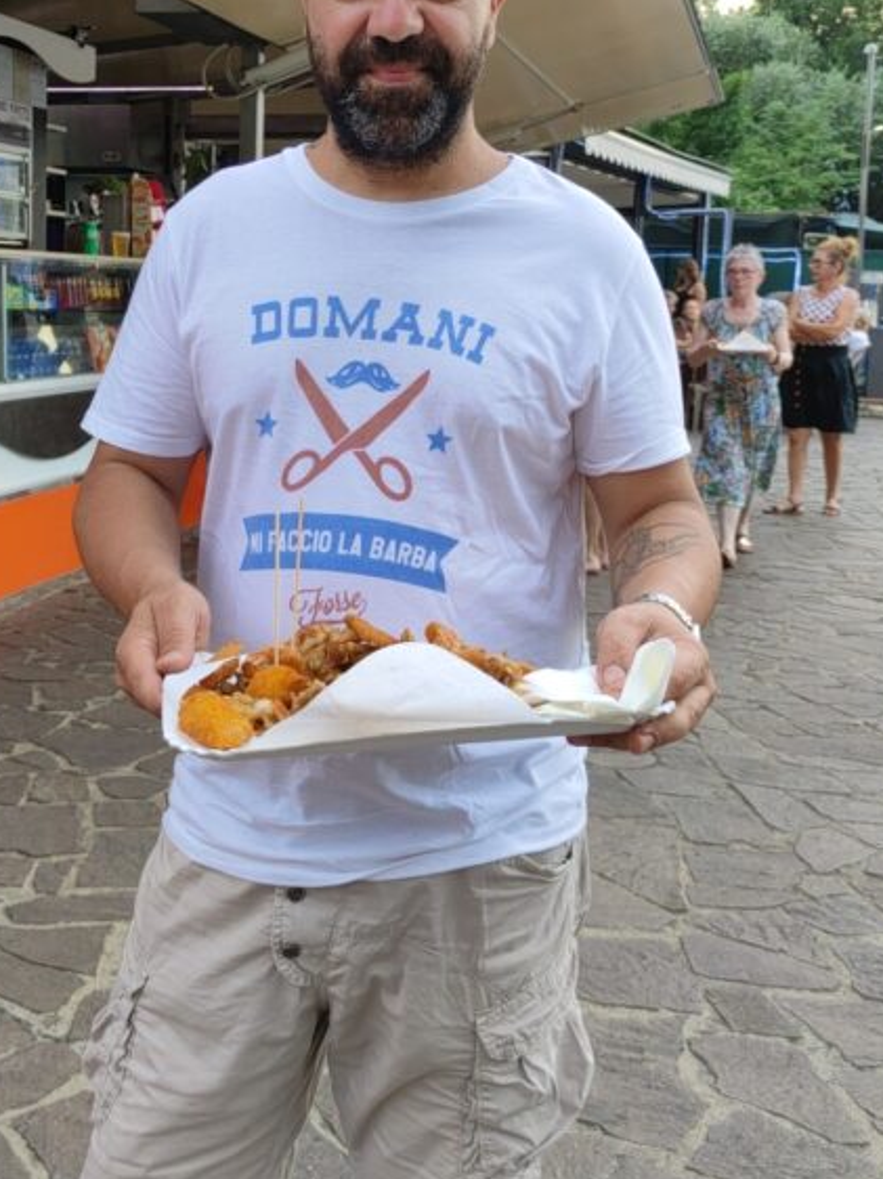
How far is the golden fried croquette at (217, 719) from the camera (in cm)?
150.9
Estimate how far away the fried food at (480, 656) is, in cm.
159.2
